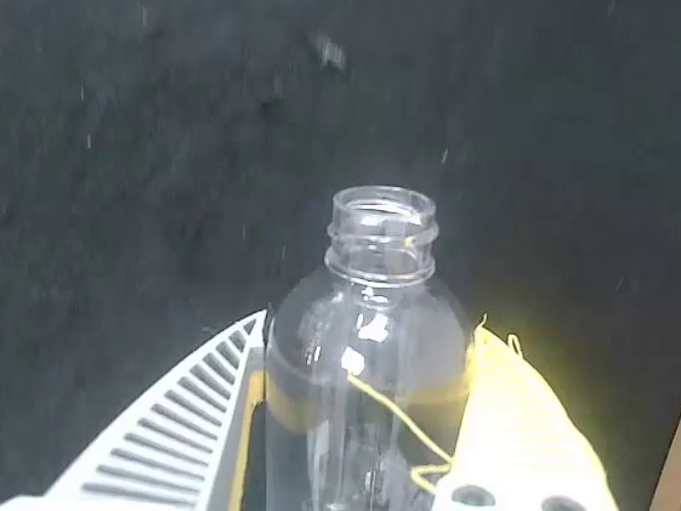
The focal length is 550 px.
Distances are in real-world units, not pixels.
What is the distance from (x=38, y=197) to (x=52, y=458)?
0.289 ft

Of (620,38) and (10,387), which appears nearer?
(10,387)

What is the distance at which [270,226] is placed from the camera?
0.669 feet

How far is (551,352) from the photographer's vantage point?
0.204 metres

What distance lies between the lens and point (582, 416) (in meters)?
0.198

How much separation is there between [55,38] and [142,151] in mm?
60

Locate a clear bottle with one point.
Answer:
(381, 260)

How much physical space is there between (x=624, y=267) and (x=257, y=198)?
147mm

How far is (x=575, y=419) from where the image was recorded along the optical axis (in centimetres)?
19.7

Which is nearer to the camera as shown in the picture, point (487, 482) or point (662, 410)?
point (487, 482)

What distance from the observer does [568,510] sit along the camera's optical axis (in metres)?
0.080

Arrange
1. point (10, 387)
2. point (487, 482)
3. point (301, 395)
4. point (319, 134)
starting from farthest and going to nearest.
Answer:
point (319, 134) > point (10, 387) > point (301, 395) > point (487, 482)

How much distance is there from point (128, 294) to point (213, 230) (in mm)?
36

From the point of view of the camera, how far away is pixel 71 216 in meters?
0.195

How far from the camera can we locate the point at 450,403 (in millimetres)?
104

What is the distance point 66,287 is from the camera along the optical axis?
0.187m

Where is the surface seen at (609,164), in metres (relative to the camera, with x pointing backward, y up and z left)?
(-0.234, 0.039, -0.114)

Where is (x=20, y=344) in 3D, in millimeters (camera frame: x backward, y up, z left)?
(-180, -29, 103)
